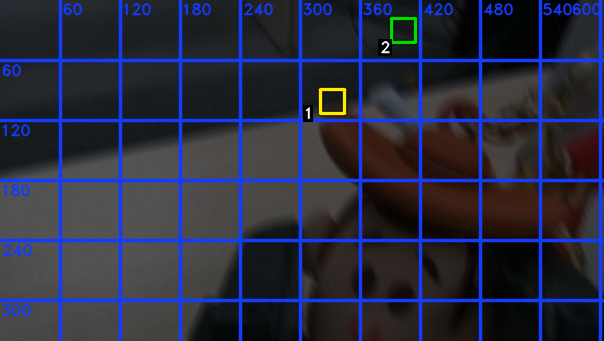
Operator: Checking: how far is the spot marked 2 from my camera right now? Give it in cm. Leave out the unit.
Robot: 185
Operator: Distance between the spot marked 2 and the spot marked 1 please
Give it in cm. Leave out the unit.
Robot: 45
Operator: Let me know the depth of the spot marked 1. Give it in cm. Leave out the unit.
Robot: 157
